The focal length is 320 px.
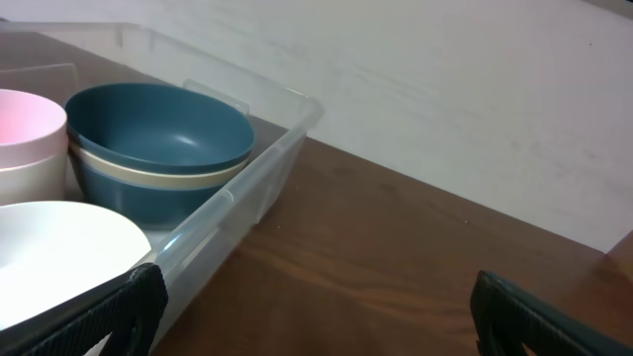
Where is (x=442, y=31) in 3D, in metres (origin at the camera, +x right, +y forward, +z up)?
(0.200, 0.495, 0.226)

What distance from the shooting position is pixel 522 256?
50.1 centimetres

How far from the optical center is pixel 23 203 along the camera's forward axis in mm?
204

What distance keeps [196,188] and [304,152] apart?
31.9 cm

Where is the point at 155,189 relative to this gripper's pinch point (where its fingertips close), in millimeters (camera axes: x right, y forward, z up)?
(-124, 156, 25)

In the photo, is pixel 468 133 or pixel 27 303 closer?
pixel 27 303

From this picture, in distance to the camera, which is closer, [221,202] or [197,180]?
[221,202]

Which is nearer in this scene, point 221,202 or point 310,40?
point 221,202

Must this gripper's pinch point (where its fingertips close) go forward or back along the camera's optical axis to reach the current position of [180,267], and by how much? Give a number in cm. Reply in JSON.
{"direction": "forward", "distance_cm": 5.4}

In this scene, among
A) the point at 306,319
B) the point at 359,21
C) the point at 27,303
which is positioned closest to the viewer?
the point at 27,303

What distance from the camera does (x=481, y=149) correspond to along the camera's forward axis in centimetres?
57.5

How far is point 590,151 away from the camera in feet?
1.789

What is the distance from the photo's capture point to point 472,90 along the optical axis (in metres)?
0.530

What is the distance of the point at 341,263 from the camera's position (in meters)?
0.361

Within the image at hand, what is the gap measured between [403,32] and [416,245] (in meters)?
0.330

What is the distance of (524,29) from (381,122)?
253 millimetres

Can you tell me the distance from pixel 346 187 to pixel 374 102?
0.167m

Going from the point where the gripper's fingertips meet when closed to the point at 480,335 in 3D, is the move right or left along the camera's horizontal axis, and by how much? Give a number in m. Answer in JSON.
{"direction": "right", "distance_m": 0.046}

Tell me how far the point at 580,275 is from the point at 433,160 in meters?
0.292

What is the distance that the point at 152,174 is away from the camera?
24.3 cm

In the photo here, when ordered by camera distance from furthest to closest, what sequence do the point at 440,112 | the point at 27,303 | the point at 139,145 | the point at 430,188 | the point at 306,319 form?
the point at 430,188 → the point at 440,112 → the point at 139,145 → the point at 306,319 → the point at 27,303

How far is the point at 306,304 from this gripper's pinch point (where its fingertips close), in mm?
222

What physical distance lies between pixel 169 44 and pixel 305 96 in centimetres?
26.6

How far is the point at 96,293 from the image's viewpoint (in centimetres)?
7.6

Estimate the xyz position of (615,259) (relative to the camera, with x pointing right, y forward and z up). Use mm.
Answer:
(575, 606, -158)

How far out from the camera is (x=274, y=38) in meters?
0.540

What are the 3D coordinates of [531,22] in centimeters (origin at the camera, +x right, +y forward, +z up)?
(32.5, 47.3, 23.0)
